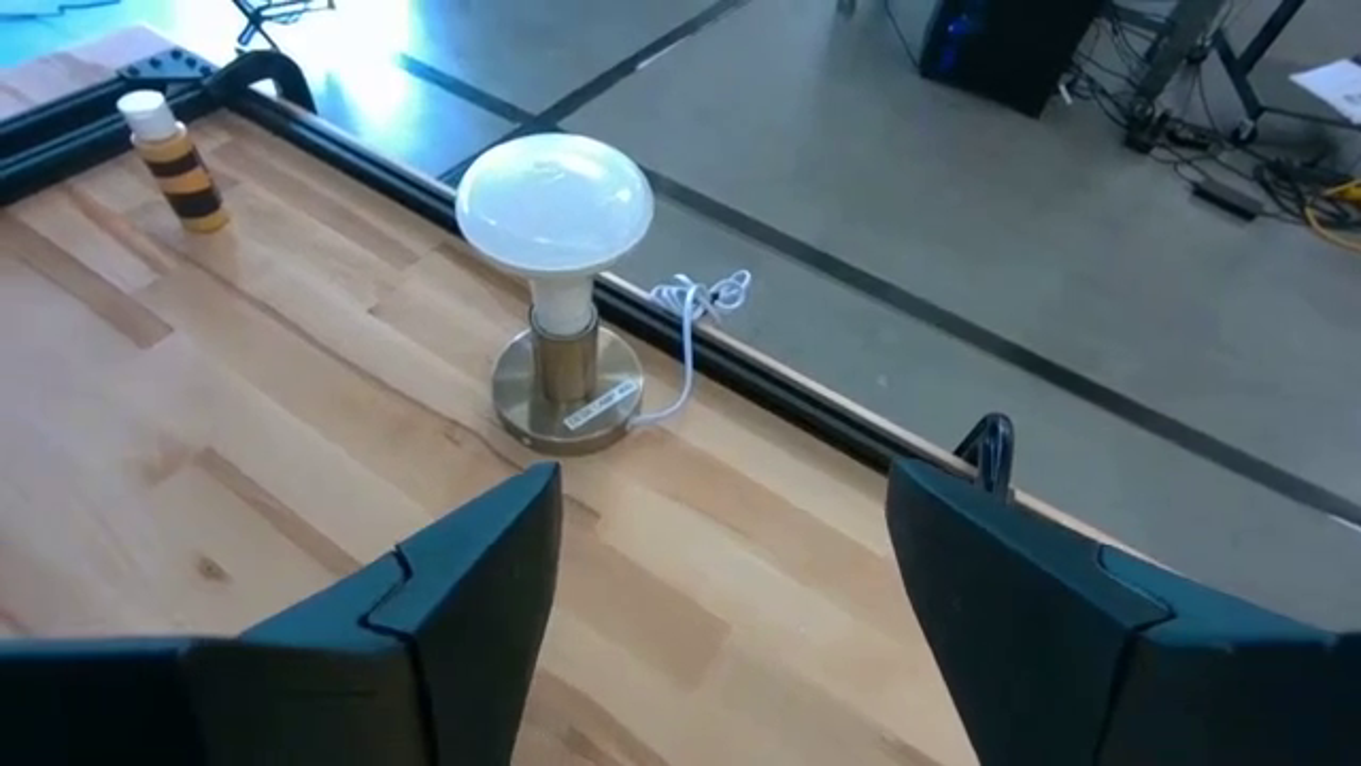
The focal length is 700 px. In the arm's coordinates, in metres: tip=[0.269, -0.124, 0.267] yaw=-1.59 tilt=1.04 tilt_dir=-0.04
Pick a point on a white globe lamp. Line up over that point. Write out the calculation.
White globe lamp: pixel (556, 209)
Going straight down, the gripper lands: below the image
Error right in the image ≈ -0.065 m
Error up in the image ≈ 0.208 m
Image right, in the arm's axes = (cos(yaw), sin(yaw)) = (cos(-1.59), sin(-1.59)) = (-0.019, -1.000)
Image up, in the arm's axes = (-sin(yaw), cos(yaw)) = (1.000, -0.019)
Move = error right × image right + error up × image up = -0.065 × (-0.019, -1.000) + 0.208 × (1.000, -0.019) = (0.209, 0.061) m
Goal = tip + move = (0.269, -0.124) + (0.209, 0.061) = (0.478, -0.063) m
Length of the move = √(0.209² + 0.061²) = 0.218 m
Lined up before moving (within 0.02 m)? 0.218 ≥ 0.02, so no
